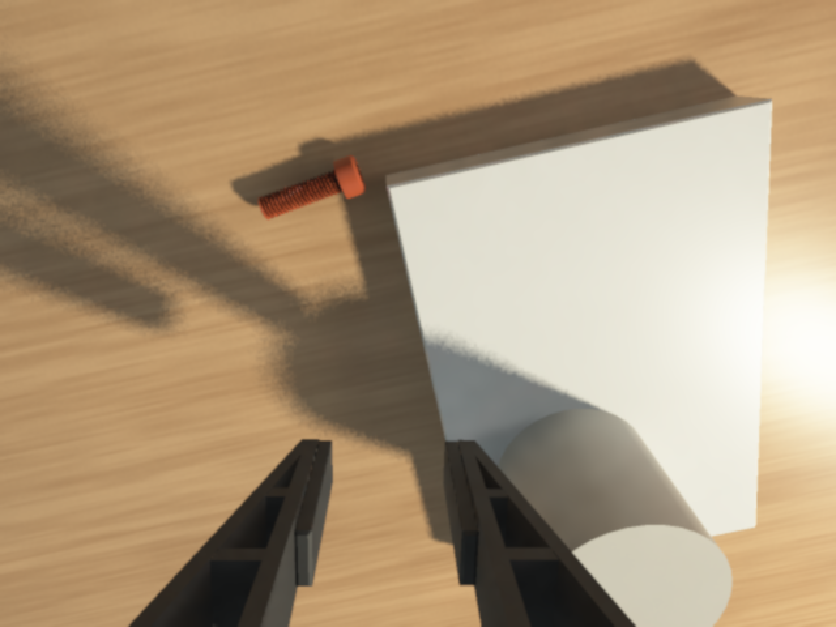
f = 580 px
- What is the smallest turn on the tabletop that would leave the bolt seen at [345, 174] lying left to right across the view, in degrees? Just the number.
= 19
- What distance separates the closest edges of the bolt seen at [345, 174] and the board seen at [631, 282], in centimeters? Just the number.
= 0.4
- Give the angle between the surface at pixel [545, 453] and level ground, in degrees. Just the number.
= 90
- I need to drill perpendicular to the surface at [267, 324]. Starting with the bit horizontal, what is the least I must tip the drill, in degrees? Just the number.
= 90
